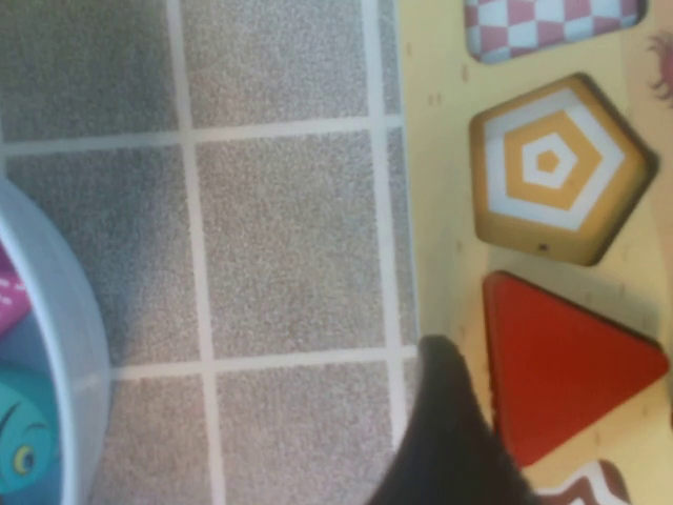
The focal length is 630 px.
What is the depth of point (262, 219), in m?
0.134
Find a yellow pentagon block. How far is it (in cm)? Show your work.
Location: (562, 168)
Opposite edges: (473, 175), (656, 166)
Size in the image = sqrt((656 - 473)^2 + (175 - 166)^2) = 183 px
Actual size: about 3.7 cm
Depth = focal length * actual size / size in the image = 630 * 3.7 / 183 = 12.7 cm
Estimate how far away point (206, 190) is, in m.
0.133
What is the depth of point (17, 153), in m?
0.133
